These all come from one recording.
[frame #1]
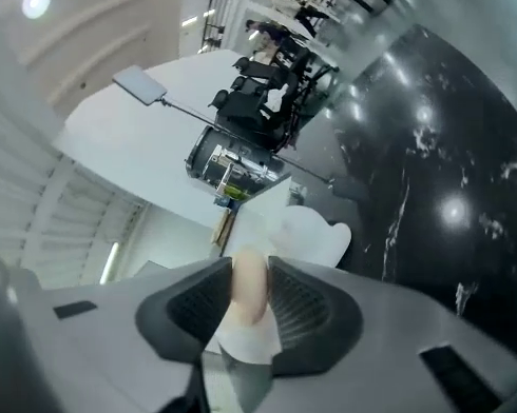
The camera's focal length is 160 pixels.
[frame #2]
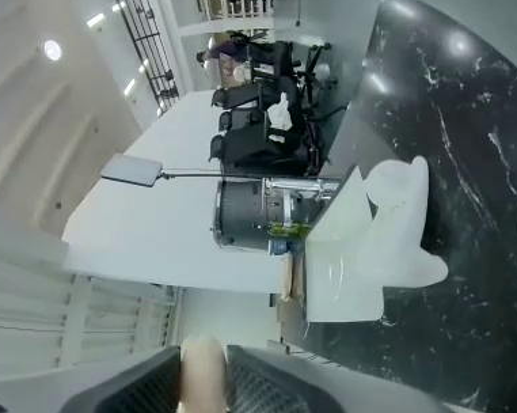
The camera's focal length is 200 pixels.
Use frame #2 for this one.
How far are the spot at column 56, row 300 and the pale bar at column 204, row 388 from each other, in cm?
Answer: 256 cm
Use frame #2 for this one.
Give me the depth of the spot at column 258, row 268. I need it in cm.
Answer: 155 cm
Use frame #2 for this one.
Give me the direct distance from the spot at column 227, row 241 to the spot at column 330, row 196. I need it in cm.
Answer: 139 cm
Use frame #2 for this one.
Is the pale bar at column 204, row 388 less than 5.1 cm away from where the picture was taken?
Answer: No
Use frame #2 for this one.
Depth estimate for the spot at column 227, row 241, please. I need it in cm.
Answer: 186 cm
